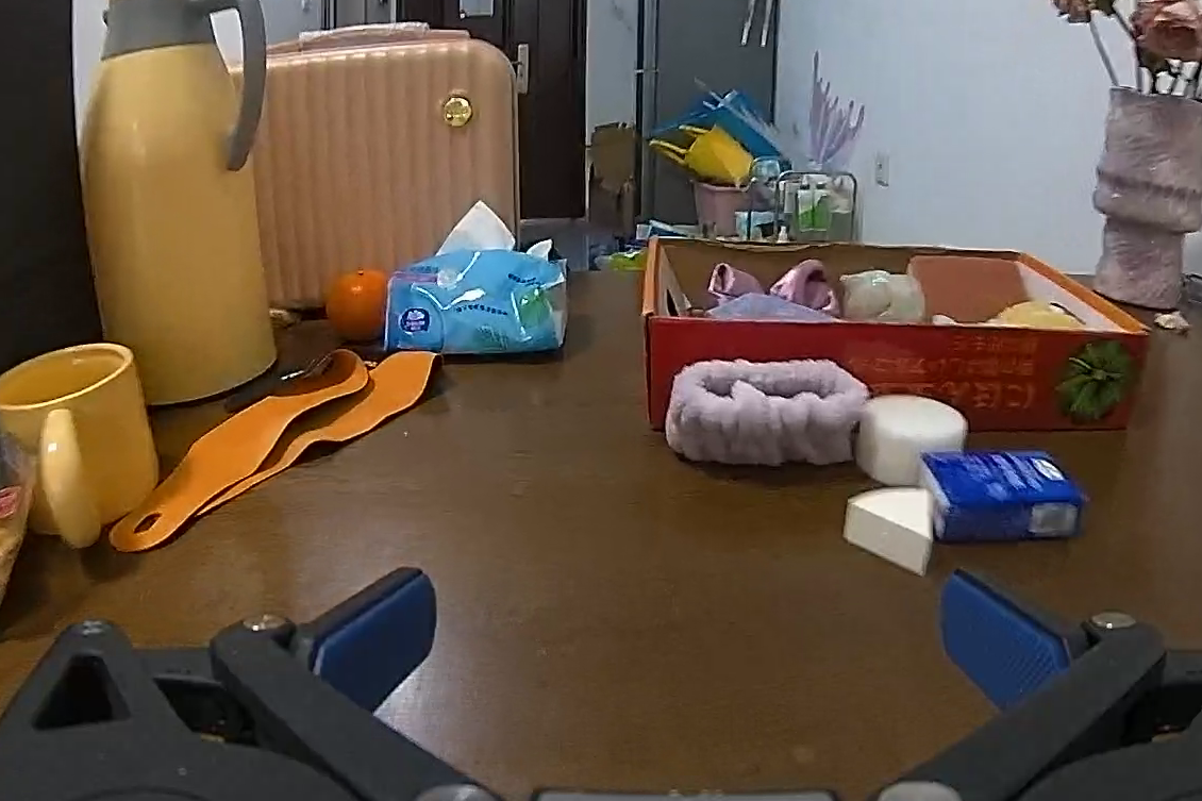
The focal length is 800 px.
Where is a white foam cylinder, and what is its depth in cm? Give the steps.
Location: (898, 424)
Endpoints: (857, 432), (956, 450)
Apparent size = √((956 - 857)² + (450 - 432)²) = 101 px
Actual size ≈ 5.6 cm
Depth = focal length × actual size / apparent size = 800 × 5.6 / 101 = 44.4 cm
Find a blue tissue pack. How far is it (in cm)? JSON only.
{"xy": [987, 497], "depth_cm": 35.7}
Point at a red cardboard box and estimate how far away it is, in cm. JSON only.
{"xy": [1004, 377], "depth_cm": 46.7}
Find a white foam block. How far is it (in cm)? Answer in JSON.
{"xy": [886, 521], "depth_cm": 35.2}
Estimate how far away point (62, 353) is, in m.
0.362
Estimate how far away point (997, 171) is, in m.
1.516
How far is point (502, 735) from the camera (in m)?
0.248
